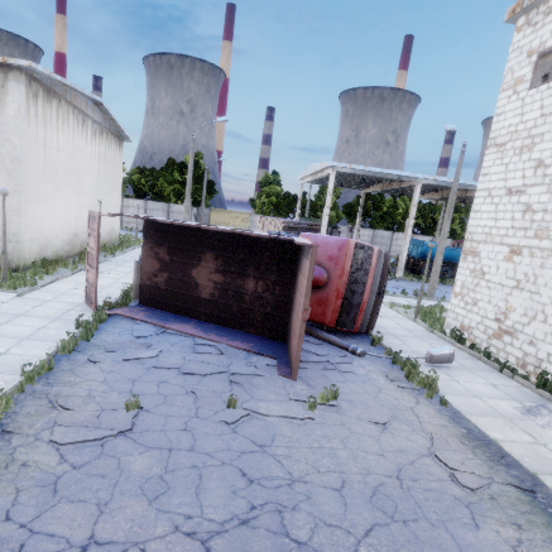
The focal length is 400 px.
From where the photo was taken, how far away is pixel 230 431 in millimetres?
6615

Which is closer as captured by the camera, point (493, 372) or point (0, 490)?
point (0, 490)

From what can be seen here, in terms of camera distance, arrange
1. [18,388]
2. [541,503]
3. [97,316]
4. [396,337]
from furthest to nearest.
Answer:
[396,337]
[97,316]
[18,388]
[541,503]

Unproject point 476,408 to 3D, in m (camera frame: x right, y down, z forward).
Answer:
(4.47, 3.01, 9.21)

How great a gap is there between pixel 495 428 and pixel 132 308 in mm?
10460

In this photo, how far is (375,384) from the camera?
9752 millimetres

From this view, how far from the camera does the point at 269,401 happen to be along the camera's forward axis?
7.99 m

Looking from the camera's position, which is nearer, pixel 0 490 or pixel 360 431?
pixel 0 490

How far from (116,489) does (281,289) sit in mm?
7421

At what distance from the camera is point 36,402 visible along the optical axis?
258 inches

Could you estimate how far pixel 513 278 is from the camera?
42.8ft

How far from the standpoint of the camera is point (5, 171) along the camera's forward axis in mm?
15772

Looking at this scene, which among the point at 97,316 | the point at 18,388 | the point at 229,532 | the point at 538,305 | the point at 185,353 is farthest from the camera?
the point at 538,305

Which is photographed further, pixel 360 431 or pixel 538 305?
pixel 538 305

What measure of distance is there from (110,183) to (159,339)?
70.9 feet

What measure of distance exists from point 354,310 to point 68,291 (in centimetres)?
1038

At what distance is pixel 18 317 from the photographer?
1079 cm

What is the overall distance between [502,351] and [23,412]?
13049 mm

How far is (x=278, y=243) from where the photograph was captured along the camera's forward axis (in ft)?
37.6

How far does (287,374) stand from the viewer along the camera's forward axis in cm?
921

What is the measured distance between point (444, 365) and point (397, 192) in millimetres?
36706

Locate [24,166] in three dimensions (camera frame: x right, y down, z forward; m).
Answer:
(-10.29, -4.45, 16.18)

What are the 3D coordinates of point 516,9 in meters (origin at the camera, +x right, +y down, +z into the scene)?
(7.76, -8.62, 14.51)
